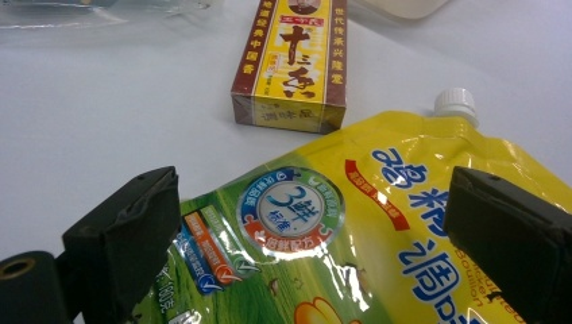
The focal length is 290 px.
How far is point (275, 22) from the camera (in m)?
0.184
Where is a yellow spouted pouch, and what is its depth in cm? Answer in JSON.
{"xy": [312, 246], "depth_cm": 11.0}
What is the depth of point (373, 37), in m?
0.219
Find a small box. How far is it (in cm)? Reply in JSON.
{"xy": [289, 87], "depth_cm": 15.4}
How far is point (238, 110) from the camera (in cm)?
16.0
